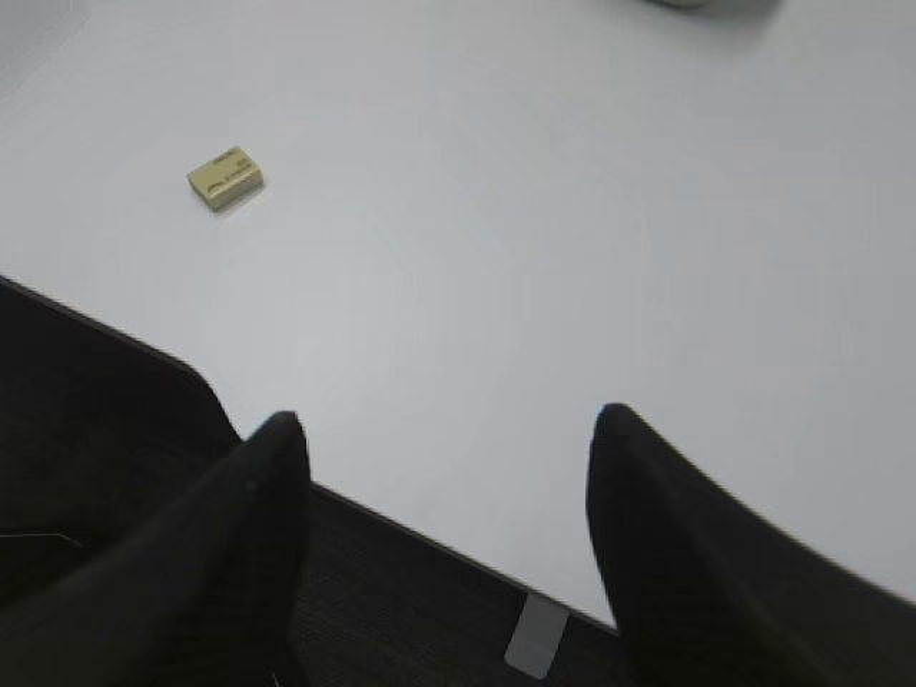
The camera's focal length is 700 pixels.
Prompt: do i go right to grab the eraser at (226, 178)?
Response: No

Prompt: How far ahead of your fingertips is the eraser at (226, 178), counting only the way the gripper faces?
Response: 266 millimetres

